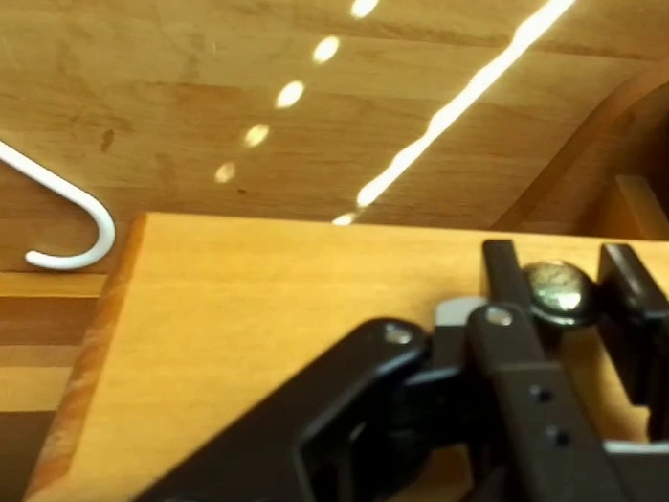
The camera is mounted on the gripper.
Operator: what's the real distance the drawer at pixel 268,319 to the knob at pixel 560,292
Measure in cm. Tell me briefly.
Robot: It's about 6.8 centimetres.
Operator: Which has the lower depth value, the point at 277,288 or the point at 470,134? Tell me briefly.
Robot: Should be the point at 277,288.
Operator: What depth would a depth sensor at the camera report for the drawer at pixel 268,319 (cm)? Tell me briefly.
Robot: Maybe 16.6 centimetres.
